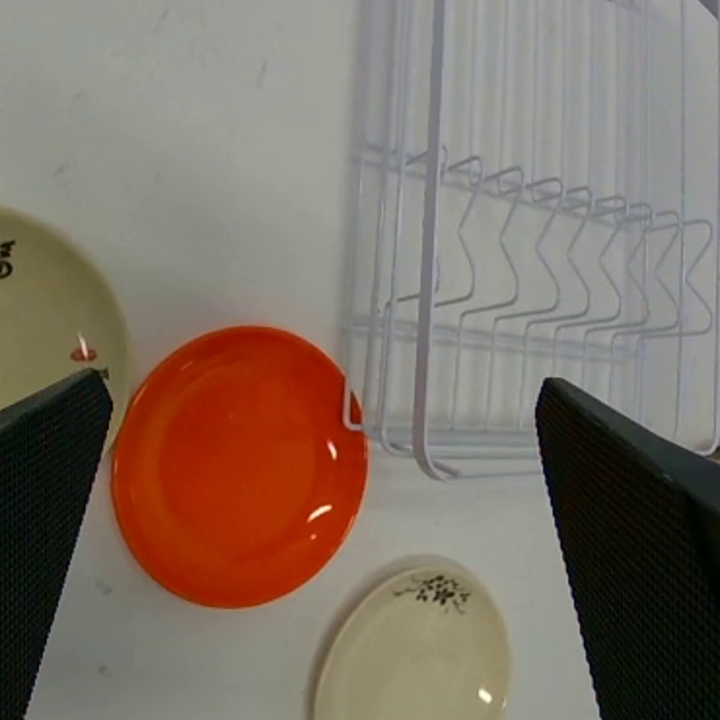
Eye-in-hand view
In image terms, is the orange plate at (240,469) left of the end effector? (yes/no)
Yes
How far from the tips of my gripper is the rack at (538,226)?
0.435 m
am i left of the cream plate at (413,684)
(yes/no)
Yes
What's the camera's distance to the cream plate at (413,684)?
0.473 m
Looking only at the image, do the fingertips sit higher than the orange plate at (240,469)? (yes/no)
Yes
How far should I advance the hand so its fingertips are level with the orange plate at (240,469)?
0.111 m
